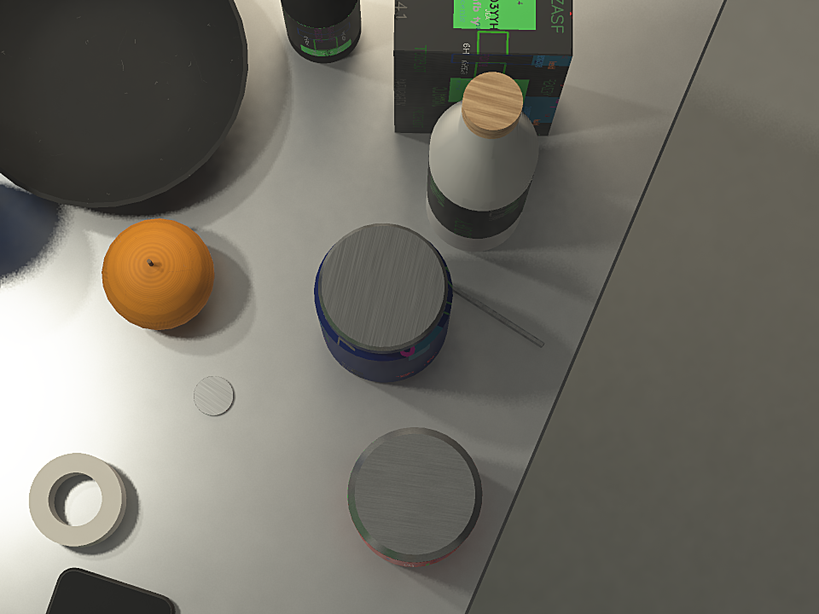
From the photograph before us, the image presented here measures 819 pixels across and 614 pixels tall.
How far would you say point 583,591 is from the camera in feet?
6.091

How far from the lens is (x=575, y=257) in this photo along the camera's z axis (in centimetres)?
111.5

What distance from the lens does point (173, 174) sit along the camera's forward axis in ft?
3.580

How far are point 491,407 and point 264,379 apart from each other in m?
0.141

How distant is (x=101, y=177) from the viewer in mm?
1107

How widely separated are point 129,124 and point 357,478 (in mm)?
291

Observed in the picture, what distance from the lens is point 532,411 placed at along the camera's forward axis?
109.9 cm

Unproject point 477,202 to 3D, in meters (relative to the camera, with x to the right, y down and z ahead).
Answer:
(0.037, -0.057, 0.982)

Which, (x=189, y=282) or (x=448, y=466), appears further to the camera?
(x=189, y=282)

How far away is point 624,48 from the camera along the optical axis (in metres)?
1.138

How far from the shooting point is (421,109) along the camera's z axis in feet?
3.524

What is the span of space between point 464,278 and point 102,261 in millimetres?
225

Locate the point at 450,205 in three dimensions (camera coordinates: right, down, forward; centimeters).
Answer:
(2.3, -5.8, 101.4)

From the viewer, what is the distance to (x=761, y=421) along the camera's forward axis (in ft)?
6.191

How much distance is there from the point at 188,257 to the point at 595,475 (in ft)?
2.969

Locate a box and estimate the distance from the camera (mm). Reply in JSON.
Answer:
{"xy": [474, 48], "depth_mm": 965}

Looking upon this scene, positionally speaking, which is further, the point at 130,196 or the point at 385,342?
the point at 130,196

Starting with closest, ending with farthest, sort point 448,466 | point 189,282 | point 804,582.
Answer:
1. point 448,466
2. point 189,282
3. point 804,582
